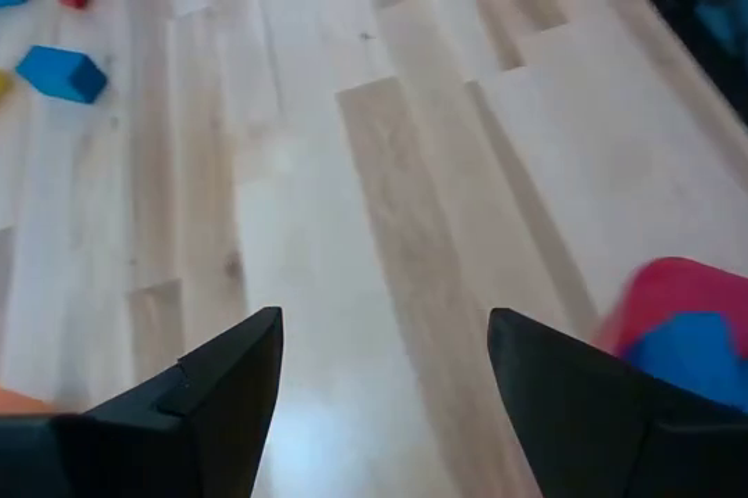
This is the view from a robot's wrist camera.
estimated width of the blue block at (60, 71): 1.6 in
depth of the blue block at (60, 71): 14.3 in
